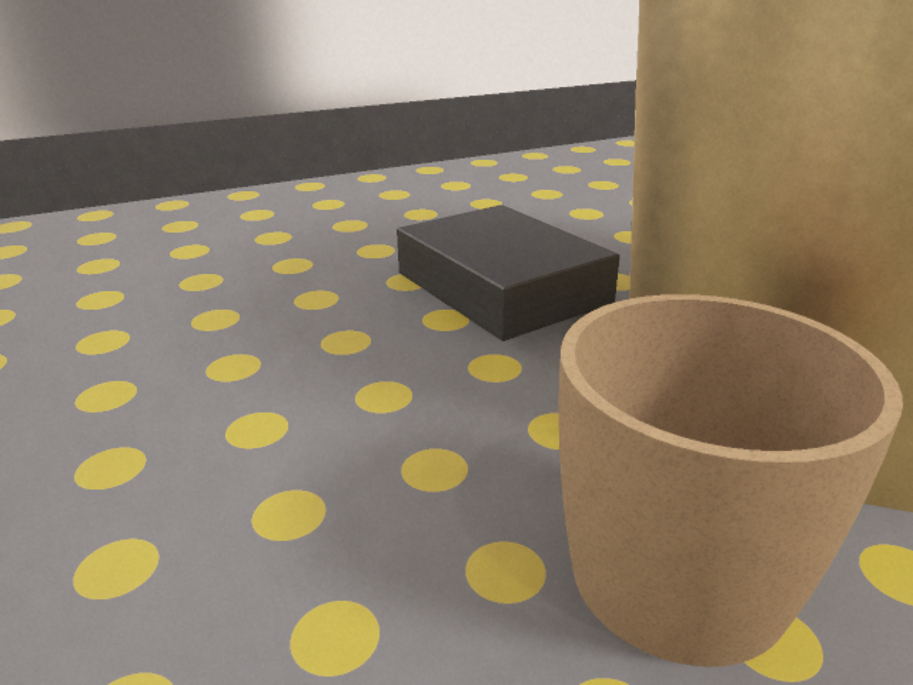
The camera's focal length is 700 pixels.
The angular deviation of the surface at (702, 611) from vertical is 8°.
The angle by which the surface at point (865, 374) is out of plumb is 2°.
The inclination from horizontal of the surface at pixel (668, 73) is 86°.
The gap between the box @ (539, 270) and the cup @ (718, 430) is 9.9 centimeters.
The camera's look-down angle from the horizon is 29°.
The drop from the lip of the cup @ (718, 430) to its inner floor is 6.0 centimeters.
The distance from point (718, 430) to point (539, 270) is 12.4 centimeters.
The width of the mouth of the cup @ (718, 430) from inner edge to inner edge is 6.2 centimeters.
